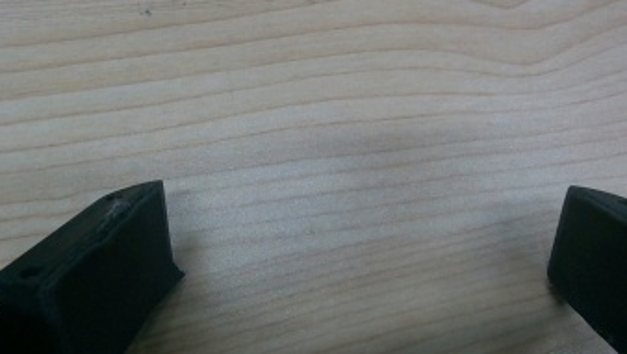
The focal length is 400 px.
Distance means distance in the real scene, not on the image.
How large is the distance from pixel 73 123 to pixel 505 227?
12.3 centimetres

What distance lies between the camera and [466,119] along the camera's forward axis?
116 mm

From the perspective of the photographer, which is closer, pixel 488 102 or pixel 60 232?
pixel 60 232

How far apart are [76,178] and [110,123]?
1.9 cm

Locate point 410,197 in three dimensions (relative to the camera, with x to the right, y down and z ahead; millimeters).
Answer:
(26, 5, 106)

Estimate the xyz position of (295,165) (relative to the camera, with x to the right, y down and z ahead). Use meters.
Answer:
(-0.005, -0.003, 0.111)

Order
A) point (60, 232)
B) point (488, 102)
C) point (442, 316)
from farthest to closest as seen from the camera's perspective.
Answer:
point (488, 102) → point (442, 316) → point (60, 232)

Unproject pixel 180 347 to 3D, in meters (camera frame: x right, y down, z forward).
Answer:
(-0.030, 0.039, 0.091)

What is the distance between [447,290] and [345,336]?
27 mm

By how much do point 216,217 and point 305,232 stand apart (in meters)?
0.023

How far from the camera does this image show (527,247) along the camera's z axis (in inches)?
3.91

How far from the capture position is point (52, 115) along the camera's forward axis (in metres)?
0.120

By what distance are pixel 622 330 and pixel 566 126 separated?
0.066m

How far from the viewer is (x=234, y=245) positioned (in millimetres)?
101

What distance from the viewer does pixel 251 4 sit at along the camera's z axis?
0.454ft

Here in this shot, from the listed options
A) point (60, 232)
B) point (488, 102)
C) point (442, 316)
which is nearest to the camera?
point (60, 232)

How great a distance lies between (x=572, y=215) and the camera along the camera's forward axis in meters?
0.078

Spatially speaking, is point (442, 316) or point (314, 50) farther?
point (314, 50)

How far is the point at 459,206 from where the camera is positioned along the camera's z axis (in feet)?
0.343

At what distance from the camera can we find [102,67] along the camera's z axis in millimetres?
127

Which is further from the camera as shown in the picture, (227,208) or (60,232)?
(227,208)

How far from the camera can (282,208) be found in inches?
4.16

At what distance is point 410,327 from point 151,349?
60mm
